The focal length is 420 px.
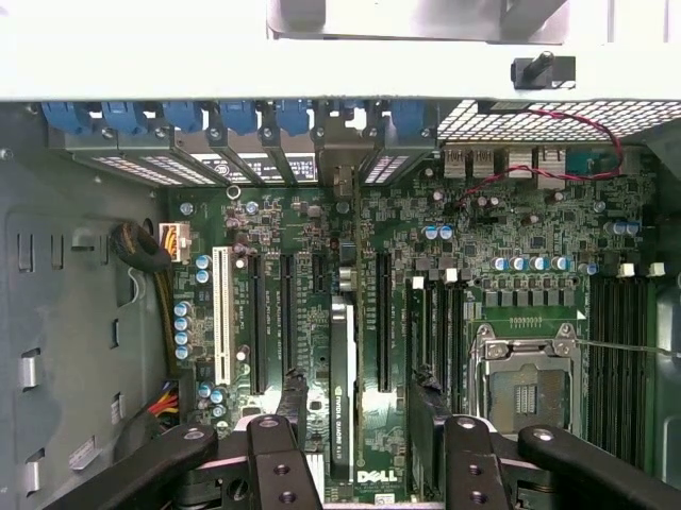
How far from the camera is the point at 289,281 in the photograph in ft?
0.887

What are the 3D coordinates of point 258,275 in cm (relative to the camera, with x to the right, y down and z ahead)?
(-5.2, 1.0, 26.6)

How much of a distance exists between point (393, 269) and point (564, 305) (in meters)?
0.117

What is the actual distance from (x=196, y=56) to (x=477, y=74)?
81 mm

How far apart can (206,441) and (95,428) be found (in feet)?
0.443

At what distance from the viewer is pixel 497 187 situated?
273 millimetres

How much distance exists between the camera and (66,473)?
0.558 feet

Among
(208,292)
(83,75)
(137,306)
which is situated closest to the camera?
(83,75)

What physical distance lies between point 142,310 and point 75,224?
0.252 ft

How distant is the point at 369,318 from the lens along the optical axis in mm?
272

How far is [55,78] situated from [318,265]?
175mm

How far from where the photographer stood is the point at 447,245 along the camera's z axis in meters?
0.273

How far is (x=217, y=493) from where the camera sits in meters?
0.090

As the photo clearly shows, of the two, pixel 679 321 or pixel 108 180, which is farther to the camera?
pixel 679 321

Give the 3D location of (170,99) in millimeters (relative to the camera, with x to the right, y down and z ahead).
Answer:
(-49, -47, 121)

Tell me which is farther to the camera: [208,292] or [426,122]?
[208,292]

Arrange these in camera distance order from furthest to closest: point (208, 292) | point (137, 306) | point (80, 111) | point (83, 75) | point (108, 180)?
point (208, 292)
point (137, 306)
point (108, 180)
point (80, 111)
point (83, 75)

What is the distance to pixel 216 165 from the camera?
199mm

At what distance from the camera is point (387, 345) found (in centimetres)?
27.1

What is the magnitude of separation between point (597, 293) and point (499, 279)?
2.63 inches

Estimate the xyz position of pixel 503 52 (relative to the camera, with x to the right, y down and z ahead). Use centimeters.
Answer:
(4.8, -6.1, 12.2)

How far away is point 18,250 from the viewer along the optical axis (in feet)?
0.480

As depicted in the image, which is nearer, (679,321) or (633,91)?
(633,91)
